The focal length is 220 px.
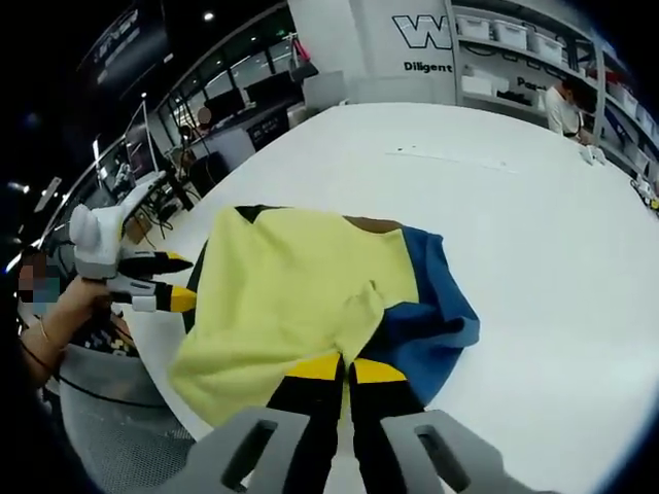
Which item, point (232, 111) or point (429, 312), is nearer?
point (429, 312)

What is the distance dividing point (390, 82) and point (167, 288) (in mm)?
1157

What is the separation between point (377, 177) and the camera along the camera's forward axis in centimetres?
35.3

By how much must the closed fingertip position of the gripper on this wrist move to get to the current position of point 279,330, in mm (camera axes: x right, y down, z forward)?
(-68, 11, 56)

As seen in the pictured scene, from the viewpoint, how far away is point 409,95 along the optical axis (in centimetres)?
79.7

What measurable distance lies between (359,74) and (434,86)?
58.11 inches

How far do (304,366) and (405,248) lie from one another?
0.556ft

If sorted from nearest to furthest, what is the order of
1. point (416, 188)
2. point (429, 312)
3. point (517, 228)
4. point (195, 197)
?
point (429, 312) → point (517, 228) → point (416, 188) → point (195, 197)

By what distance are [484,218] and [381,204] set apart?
0.490ft

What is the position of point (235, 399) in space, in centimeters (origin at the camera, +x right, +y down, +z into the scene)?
(-8.9, 11.9, 13.7)

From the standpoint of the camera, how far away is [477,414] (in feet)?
0.38

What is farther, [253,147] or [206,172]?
[206,172]

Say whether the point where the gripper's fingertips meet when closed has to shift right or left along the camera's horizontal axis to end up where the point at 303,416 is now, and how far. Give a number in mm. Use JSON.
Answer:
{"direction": "left", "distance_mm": 24}

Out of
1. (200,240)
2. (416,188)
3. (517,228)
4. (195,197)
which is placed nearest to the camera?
(517,228)

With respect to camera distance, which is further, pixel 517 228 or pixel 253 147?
pixel 253 147

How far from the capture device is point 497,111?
1.37 metres

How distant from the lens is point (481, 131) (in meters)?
0.45

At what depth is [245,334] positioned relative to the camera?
0.18m

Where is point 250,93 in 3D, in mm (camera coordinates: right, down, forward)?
(-1411, -2552, 2422)

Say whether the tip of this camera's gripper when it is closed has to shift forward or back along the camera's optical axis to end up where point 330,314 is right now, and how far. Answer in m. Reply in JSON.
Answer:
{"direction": "forward", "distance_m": 0.063}

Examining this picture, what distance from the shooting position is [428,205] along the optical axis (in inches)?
11.12

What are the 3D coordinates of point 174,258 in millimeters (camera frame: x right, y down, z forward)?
(-236, 2, 240)

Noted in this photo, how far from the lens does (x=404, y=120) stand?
0.56m

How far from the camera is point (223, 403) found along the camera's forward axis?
5.35 inches

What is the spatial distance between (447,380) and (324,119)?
34.75 inches

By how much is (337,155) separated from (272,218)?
0.25 m

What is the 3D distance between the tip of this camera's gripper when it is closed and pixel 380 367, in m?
0.04
